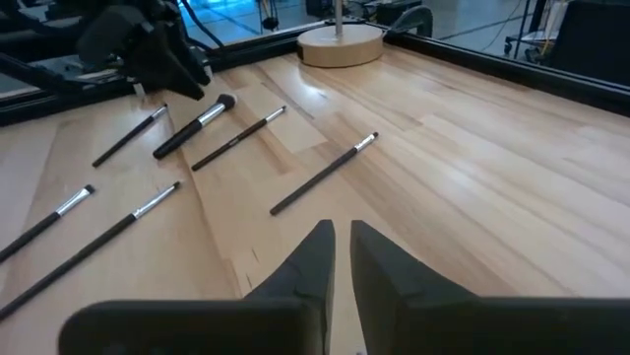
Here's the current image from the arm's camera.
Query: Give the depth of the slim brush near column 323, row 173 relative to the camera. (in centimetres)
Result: The slim brush near column 323, row 173 sits about 27.7 centimetres away.
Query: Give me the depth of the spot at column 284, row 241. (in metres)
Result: Roughly 0.222 metres.
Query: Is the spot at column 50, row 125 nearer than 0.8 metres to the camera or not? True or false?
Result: True.
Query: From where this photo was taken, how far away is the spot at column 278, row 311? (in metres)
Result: Its depth is about 0.034 metres.
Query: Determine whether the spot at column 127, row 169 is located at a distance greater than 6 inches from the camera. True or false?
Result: True.
